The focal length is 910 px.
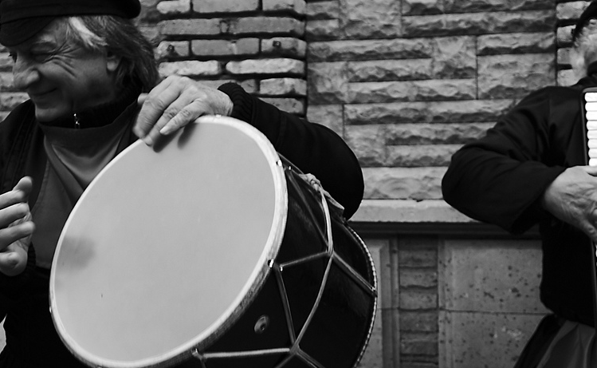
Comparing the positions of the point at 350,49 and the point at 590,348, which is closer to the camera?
the point at 590,348

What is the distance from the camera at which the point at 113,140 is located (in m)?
2.00

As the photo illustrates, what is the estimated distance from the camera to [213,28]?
3830 mm

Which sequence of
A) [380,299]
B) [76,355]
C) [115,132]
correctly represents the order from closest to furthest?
[76,355]
[115,132]
[380,299]

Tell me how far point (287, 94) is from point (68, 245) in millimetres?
2071

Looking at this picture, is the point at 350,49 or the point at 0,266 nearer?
the point at 0,266

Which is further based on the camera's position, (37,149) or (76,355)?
(37,149)

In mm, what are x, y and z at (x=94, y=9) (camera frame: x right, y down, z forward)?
(-438, -377, 1991)

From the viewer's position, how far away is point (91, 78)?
6.52 feet

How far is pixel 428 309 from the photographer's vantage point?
143 inches

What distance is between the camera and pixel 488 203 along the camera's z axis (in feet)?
7.43

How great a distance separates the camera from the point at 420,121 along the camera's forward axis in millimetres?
3779

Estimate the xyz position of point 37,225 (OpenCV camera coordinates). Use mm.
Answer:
(-542, 86, 1936)

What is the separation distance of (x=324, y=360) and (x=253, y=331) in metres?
0.22

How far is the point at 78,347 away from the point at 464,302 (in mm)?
2185

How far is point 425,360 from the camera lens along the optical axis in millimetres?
3634

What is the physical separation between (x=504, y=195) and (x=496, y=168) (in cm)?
9

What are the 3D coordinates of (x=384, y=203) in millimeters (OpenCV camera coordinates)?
(345, 76, 3629)

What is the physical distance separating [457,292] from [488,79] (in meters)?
0.88

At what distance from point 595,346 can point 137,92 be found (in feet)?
4.19

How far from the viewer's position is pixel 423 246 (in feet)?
11.9

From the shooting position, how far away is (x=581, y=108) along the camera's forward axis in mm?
2060

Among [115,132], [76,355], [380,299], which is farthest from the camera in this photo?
[380,299]
